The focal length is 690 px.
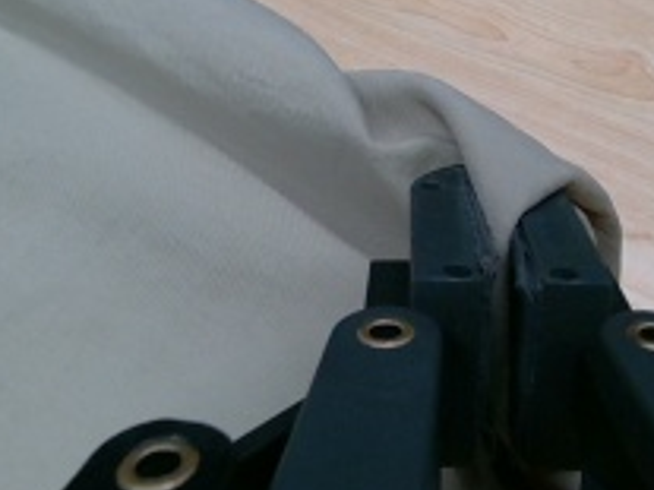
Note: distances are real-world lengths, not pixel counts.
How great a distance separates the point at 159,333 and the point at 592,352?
8.7 cm

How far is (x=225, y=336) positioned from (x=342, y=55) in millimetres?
166

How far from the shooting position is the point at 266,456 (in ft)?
0.216

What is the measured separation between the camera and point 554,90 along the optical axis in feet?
0.792

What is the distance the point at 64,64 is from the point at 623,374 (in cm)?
13.8

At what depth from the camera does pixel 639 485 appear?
0.062 meters

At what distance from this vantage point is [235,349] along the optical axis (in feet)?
0.423

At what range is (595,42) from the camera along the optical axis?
0.830 feet

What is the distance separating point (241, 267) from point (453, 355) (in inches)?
2.48

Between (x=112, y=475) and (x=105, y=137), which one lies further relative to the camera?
(x=105, y=137)

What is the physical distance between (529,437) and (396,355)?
2.4 centimetres

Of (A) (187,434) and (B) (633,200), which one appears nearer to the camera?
(A) (187,434)

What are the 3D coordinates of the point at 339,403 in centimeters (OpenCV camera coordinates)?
(0.1, 1.4, 6.3)

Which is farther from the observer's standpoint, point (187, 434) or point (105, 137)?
point (105, 137)

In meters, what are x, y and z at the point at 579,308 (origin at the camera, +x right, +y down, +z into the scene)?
(0.028, 0.007, 0.075)

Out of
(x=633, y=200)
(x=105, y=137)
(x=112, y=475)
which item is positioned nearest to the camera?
(x=112, y=475)

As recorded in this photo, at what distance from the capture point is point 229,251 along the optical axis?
0.436ft

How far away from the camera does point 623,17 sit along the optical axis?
0.260 metres

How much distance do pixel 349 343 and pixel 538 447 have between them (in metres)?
0.028

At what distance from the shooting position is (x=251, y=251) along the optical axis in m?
0.133

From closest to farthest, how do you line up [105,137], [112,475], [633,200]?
[112,475] → [105,137] → [633,200]

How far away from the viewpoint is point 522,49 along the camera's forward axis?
0.256 m

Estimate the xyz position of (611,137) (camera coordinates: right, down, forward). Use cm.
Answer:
(9.8, -3.7, 22.6)
